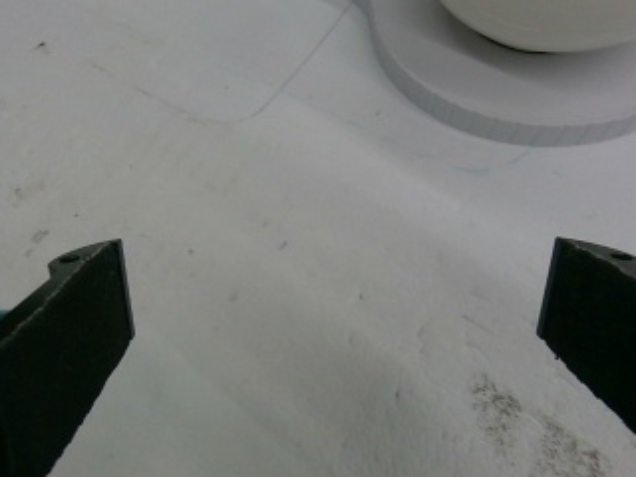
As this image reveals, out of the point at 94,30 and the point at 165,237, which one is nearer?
the point at 165,237

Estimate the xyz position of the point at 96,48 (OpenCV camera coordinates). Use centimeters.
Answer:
(-14.0, -12.0, 26.2)

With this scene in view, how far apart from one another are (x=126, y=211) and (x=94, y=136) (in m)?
0.056

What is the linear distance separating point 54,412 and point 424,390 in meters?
0.138

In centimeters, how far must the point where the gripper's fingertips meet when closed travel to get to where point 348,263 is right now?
8.4

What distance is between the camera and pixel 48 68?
10.19 inches

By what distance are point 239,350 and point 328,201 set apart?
0.080 m

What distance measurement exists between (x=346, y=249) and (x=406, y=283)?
3.0 centimetres

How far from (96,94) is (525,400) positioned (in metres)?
0.267

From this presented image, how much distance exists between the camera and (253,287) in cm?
19.3

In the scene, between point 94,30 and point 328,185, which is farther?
point 94,30

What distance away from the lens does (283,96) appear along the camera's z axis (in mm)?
237

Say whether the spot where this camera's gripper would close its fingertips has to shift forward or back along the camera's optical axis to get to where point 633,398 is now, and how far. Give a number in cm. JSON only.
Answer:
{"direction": "back", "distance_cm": 3.5}

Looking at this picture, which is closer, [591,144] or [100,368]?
[100,368]

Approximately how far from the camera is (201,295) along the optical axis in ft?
0.633

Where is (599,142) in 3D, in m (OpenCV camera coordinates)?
(0.133, -0.046, 0.213)

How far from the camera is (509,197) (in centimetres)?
20.4

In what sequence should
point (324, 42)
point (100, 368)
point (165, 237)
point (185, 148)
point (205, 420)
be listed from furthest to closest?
point (324, 42) → point (185, 148) → point (165, 237) → point (205, 420) → point (100, 368)

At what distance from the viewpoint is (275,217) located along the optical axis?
207 millimetres

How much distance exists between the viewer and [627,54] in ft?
0.717

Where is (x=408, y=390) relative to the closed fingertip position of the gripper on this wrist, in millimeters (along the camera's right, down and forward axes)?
(34, 53, 59)

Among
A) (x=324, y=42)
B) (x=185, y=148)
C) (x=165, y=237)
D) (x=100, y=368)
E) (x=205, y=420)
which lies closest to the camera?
(x=100, y=368)

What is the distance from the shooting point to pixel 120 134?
9.19 inches

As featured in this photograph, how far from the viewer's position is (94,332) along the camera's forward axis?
0.077m

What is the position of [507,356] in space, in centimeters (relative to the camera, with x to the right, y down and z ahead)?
(7.4, 4.7, 17.5)

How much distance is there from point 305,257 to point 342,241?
1.9cm

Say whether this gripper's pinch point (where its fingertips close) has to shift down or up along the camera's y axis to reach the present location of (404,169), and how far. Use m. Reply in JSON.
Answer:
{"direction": "up", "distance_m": 0.040}
